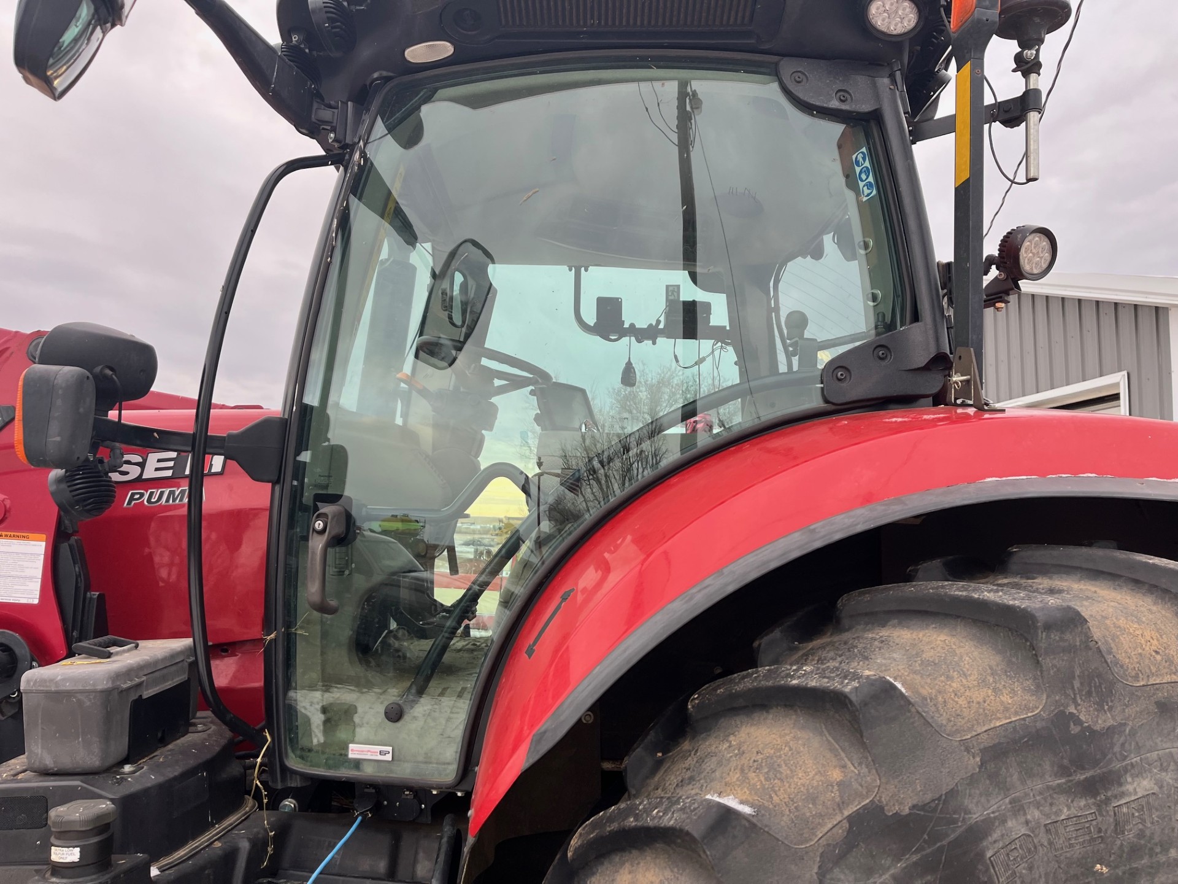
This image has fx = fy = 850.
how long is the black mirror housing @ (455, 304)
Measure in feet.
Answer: 1.1 feet end to end.
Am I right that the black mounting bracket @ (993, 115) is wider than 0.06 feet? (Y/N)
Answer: Y
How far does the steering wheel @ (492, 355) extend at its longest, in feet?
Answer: That's around 1.2 feet.
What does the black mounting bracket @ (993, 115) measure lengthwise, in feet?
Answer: Around 1.1 feet, longest side.
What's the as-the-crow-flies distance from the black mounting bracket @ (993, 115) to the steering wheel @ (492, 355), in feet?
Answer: approx 4.7 feet
